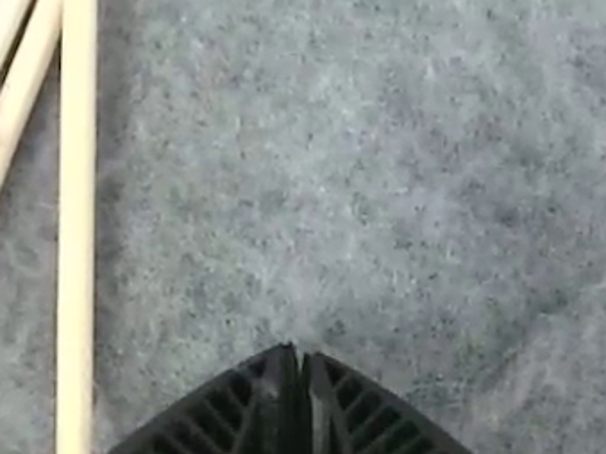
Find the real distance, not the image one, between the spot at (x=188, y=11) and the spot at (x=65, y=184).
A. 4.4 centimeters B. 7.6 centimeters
A. 4.4 centimeters

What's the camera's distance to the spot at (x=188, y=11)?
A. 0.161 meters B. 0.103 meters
A. 0.161 meters

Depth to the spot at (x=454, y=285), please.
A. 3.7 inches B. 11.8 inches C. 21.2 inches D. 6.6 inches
D. 6.6 inches

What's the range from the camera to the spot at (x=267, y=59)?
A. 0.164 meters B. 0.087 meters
A. 0.164 meters

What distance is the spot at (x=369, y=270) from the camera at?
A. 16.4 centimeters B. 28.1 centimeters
A. 16.4 centimeters

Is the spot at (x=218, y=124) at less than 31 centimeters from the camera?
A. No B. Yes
B. Yes

